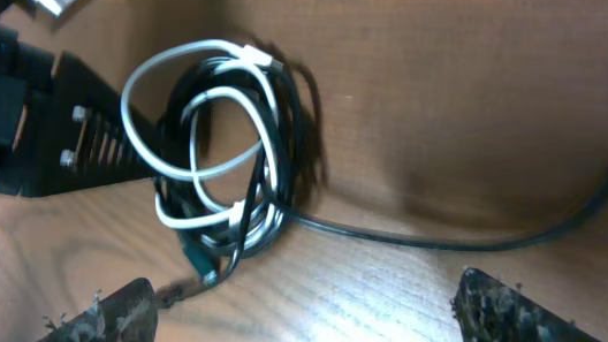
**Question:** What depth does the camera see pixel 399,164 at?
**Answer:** approximately 171mm

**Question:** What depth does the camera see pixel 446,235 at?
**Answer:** approximately 157mm

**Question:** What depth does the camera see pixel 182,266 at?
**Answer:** approximately 227mm

